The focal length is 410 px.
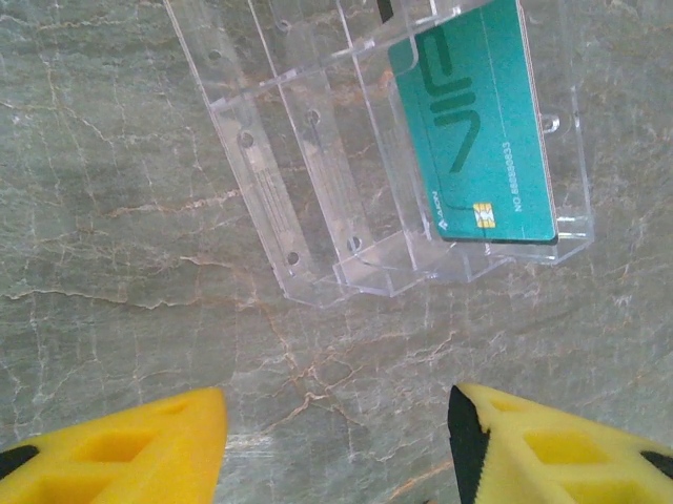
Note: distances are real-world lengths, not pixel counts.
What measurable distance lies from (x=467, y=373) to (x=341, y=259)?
13.5 centimetres

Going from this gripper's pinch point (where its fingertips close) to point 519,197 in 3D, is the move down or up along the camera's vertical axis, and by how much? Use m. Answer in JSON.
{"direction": "up", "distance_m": 0.055}

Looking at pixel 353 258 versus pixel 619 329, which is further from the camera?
pixel 619 329

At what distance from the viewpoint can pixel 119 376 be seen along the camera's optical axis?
18.0cm

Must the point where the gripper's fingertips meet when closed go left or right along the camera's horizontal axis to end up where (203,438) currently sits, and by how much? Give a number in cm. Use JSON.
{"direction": "left", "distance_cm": 2.6}

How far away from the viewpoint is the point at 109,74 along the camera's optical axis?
0.535 feet

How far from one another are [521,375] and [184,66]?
1.005 feet

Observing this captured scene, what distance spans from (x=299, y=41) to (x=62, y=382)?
0.607 ft

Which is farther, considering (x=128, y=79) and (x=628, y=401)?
(x=628, y=401)

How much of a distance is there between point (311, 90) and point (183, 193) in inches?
3.17

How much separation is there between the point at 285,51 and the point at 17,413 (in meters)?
0.193

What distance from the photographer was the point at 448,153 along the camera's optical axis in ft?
0.557

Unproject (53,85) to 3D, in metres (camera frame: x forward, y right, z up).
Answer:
(0.155, -0.105, 0.063)

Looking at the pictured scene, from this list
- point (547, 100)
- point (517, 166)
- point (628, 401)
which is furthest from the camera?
point (628, 401)

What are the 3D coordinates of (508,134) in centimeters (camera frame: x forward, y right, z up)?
(14.8, 6.4, 4.3)

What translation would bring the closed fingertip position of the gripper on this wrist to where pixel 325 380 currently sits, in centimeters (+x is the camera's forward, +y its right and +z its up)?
(13.8, -0.5, -3.7)

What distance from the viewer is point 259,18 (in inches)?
7.37

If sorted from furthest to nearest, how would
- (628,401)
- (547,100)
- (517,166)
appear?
(628,401) → (547,100) → (517,166)

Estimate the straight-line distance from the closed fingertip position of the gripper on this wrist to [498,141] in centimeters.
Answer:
11.3

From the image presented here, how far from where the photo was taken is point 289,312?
216 millimetres

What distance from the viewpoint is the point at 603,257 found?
34.8 cm

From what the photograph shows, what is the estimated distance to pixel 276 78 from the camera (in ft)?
0.639

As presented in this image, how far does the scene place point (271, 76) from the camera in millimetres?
194

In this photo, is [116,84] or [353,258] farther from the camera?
[353,258]

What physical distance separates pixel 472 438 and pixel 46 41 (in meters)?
0.190

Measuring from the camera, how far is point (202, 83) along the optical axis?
0.180m

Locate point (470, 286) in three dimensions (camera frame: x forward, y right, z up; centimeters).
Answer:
(27.6, 9.3, -2.2)
